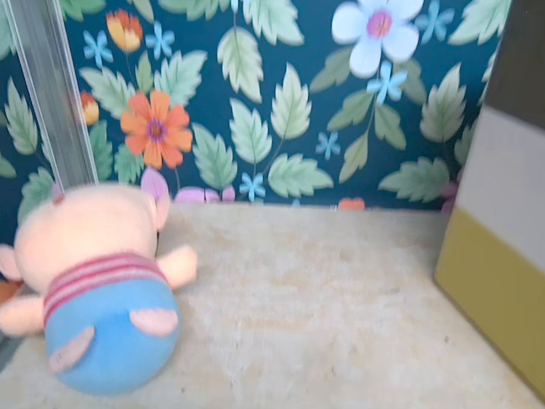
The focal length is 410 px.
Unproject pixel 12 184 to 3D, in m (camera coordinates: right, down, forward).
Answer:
(-0.275, -0.018, 0.418)

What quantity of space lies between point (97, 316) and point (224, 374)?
0.097 meters

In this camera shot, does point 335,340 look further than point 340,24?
No

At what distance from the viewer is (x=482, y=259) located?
309 millimetres

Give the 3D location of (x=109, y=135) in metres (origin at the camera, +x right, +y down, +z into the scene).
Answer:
(-0.206, -0.078, 0.508)

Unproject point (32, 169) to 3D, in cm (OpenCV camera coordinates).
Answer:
(-27.2, -3.5, 45.0)

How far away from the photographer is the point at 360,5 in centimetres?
42.6

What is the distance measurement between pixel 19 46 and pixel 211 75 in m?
0.202

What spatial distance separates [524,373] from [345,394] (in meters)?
0.124

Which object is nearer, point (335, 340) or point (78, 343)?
point (78, 343)

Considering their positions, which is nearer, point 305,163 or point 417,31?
point 417,31

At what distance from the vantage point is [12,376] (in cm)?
27.6

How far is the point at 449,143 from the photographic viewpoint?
0.475 m

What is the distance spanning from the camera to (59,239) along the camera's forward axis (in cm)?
27.3

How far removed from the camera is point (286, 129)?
484 mm

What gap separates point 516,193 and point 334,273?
161 millimetres

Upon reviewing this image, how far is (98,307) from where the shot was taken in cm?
23.9

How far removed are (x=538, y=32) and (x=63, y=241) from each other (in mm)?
323

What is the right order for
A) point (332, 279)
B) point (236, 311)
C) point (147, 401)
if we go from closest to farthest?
1. point (147, 401)
2. point (236, 311)
3. point (332, 279)

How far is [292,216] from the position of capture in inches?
18.63

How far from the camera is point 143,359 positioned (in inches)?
9.47

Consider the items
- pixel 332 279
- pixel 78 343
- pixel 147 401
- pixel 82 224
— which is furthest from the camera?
pixel 332 279

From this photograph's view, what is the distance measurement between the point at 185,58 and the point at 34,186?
21.8 centimetres
